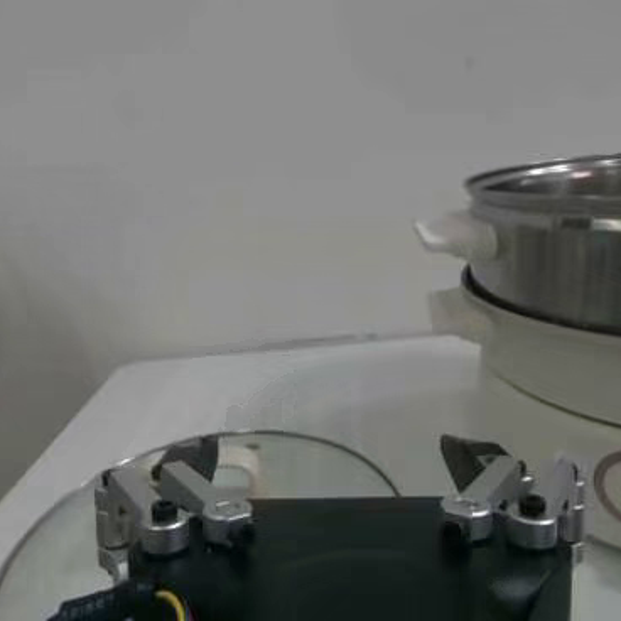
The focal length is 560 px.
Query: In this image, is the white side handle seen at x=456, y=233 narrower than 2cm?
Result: No.
